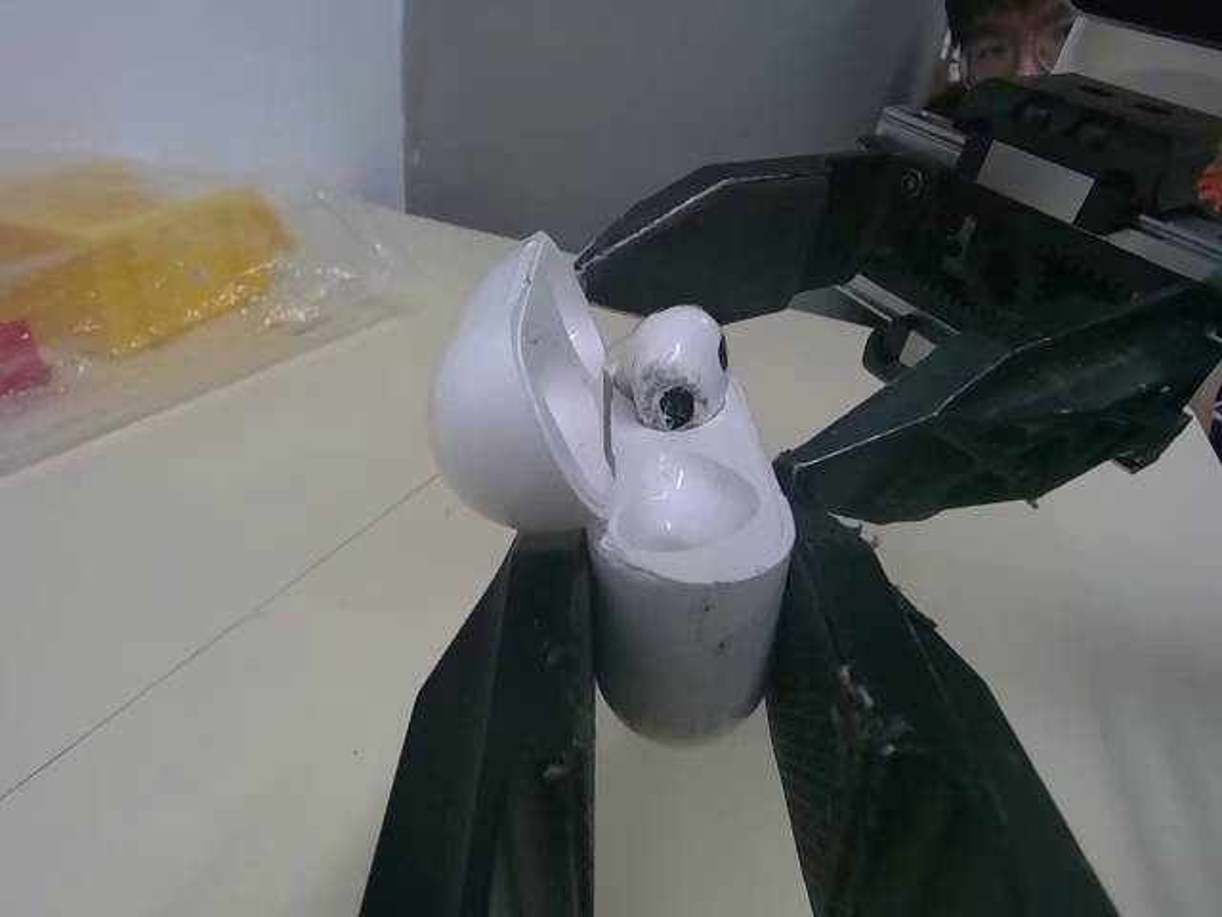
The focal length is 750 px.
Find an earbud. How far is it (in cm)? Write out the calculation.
Location: (676, 367)
Edges: (674, 308), (674, 430)
Size in pixels = 430 - 308 = 122 px
Real size ≈ 1.3 cm
Distance from the camera = focal length · real size / size in pixels = 750 · 1.3 / 122 = 8.0 cm
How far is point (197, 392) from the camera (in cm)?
41.7
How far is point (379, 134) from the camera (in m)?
0.823
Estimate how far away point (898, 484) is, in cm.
9.2
